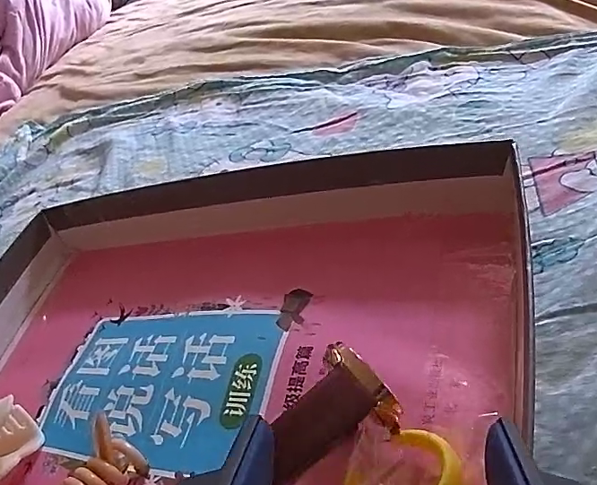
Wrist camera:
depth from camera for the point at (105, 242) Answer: The depth is 34.5 cm.
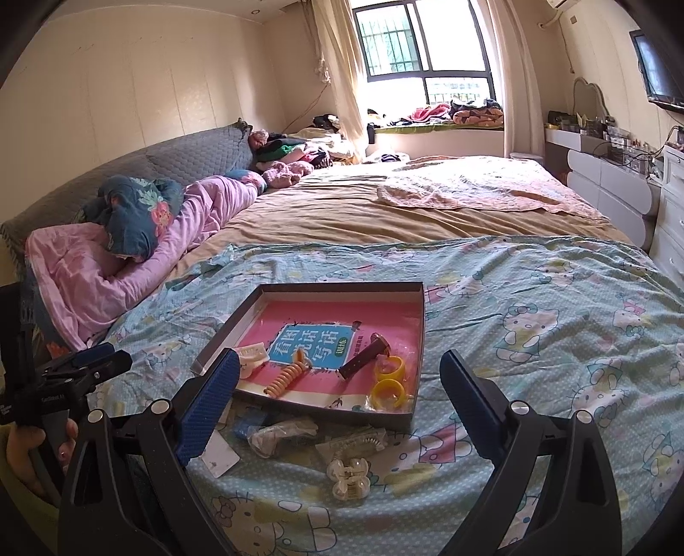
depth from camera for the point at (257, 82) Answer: The depth is 218.6 cm.
